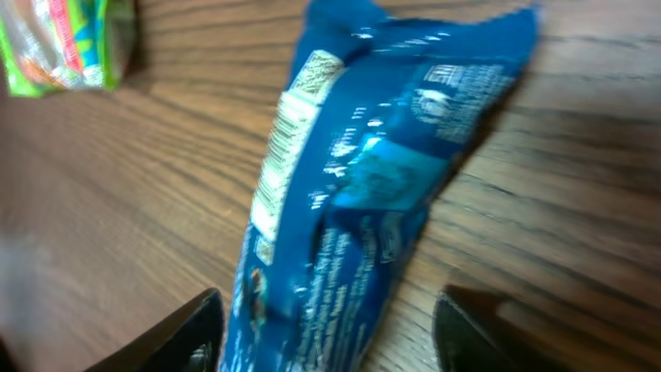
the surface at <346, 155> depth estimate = 7.4cm.
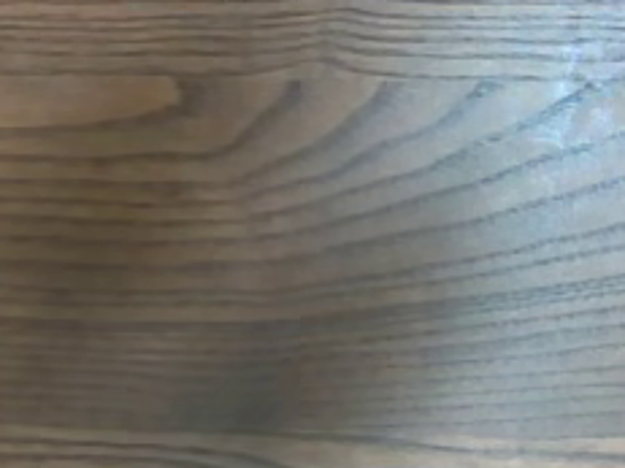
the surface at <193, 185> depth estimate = 30.0cm.
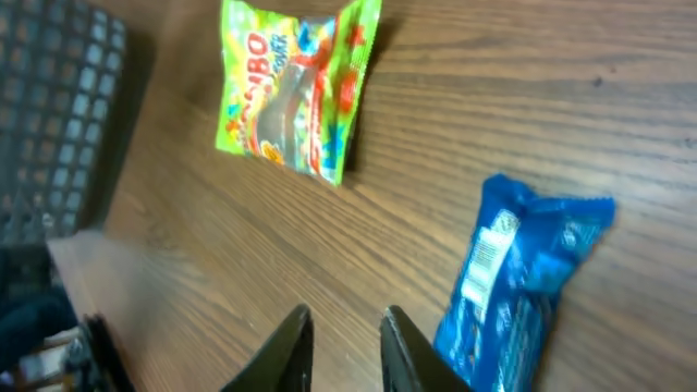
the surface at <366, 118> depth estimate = 26.9cm.
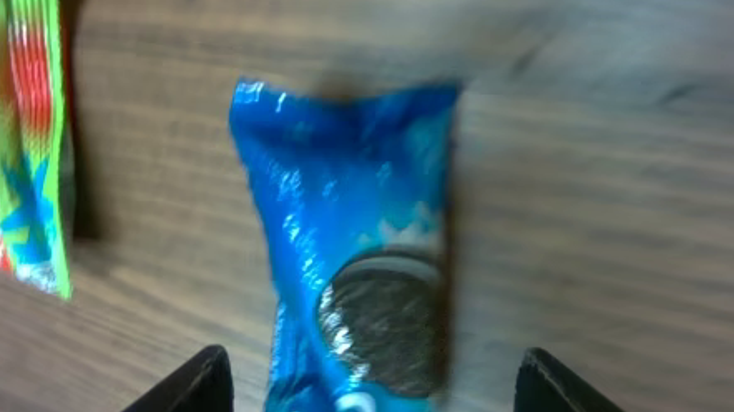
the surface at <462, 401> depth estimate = 17.7cm.
